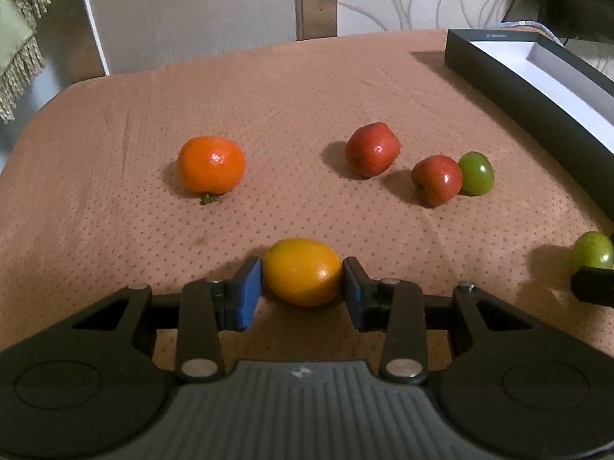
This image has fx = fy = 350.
[request] Would it be a mistake to describe the small green fruit @ (x=476, y=173) as being to the left of the yellow-orange fruit @ (x=302, y=271) in this photo?
[reply] Yes.
[request] Seen from the camera, in which direction would pushing the small green fruit @ (x=476, y=173) sideways never bring it nearer to the orange tangerine @ (x=211, y=165): left or right?
[reply] Right.
